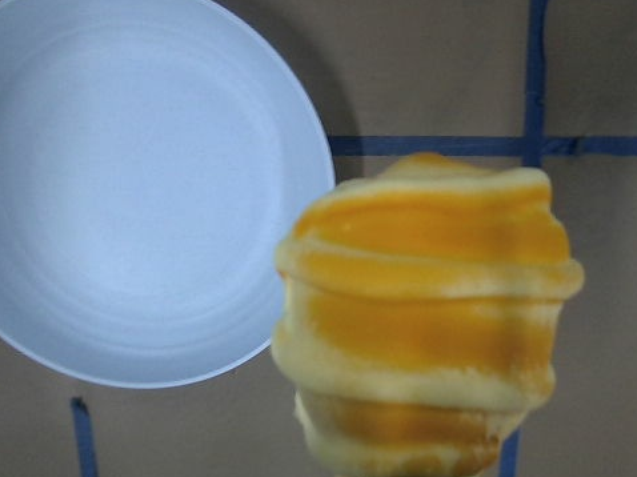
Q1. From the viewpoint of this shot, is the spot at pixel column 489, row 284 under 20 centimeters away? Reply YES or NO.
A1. YES

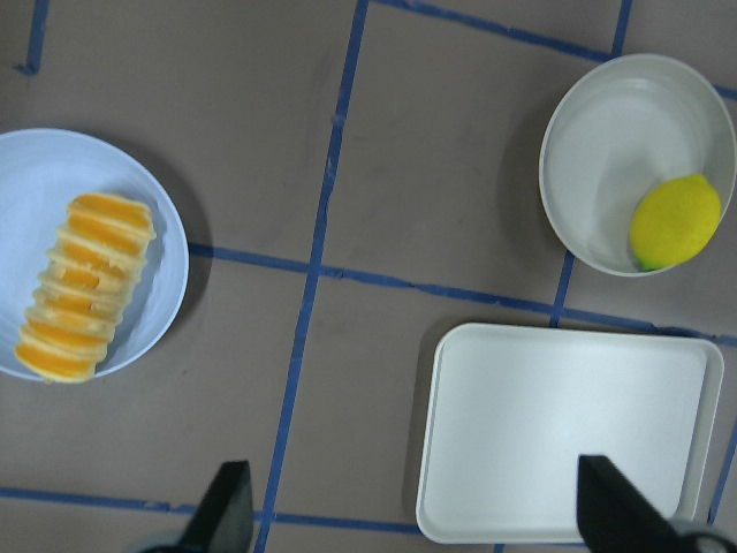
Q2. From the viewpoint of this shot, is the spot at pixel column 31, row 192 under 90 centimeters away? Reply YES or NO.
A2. YES

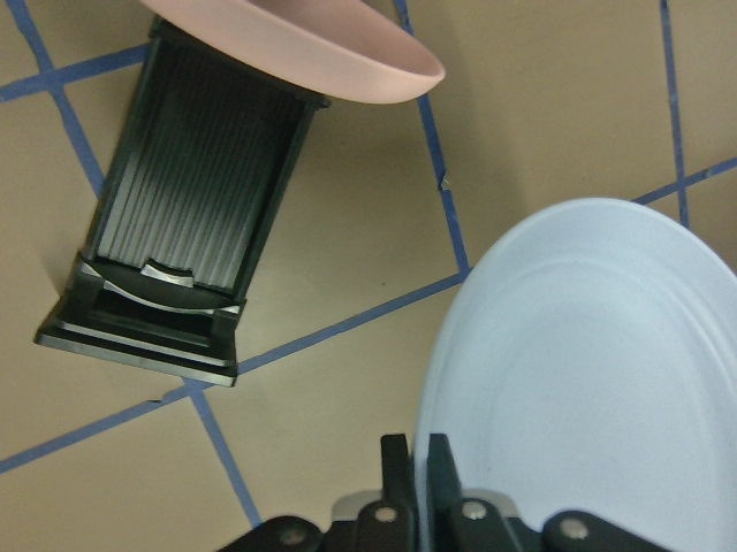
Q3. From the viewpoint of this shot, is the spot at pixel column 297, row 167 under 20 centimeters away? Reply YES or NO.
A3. NO

